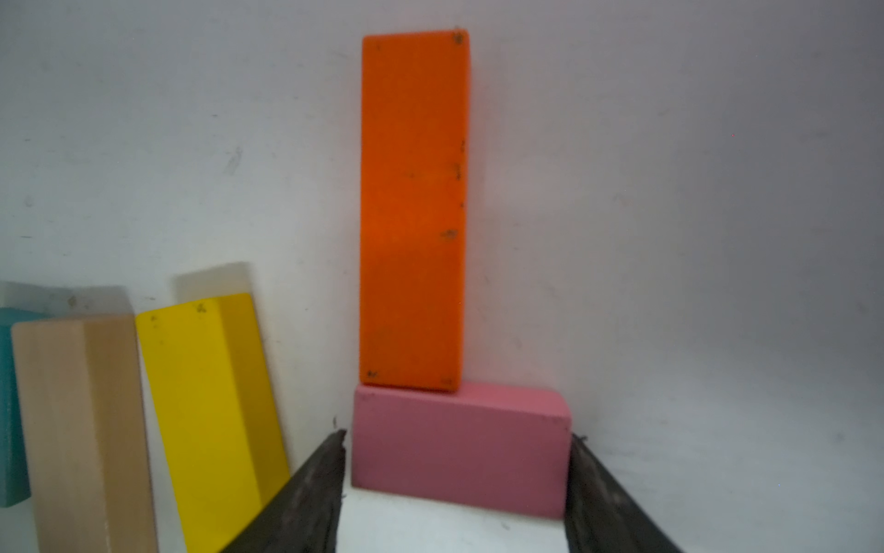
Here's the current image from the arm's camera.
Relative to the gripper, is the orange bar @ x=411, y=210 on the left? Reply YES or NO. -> YES.
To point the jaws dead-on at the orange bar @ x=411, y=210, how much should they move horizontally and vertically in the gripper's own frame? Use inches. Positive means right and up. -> (-0.5, 2.6)
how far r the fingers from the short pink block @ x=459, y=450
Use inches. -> 0.6
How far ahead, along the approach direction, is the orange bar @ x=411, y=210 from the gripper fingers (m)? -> 0.016
